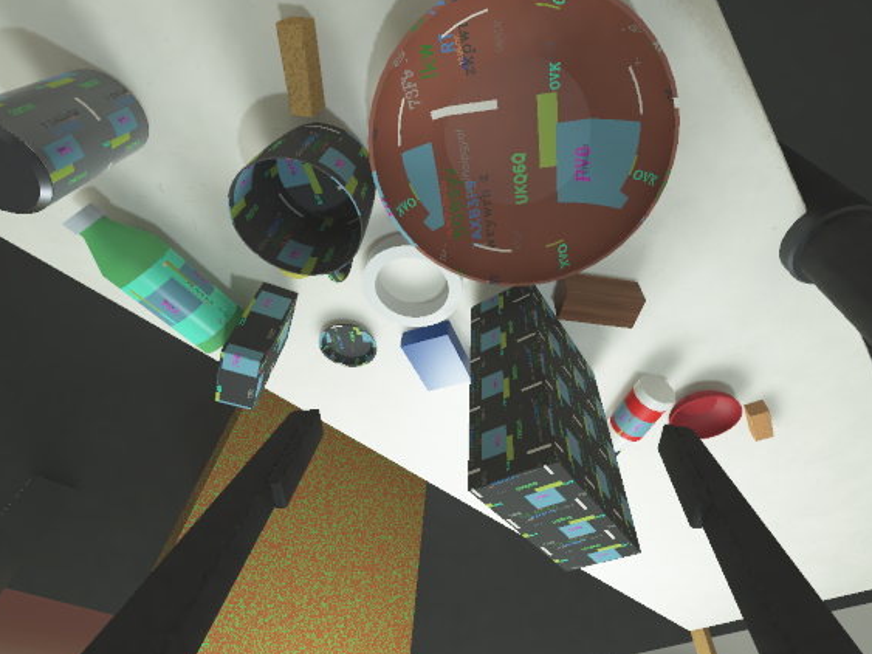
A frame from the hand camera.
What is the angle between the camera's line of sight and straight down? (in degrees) About 41 deg
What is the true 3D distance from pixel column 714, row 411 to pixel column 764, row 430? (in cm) About 7.5 centimeters
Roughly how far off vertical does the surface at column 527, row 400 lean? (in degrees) About 0 deg
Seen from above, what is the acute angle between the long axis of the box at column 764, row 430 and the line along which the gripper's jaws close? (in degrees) About 62 deg
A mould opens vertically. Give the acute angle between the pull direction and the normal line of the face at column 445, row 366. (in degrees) About 0 deg
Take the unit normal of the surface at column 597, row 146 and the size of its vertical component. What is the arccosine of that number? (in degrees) About 30 deg
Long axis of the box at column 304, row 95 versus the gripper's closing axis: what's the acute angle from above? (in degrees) About 86 deg
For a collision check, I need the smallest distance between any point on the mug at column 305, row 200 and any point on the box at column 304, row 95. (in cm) About 1.1 centimeters
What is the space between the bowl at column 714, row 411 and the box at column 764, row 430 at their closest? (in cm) About 1.8 centimeters
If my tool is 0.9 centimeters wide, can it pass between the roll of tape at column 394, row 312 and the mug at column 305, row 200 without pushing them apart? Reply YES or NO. YES
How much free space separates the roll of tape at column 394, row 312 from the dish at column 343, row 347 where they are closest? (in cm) About 4.2 centimeters
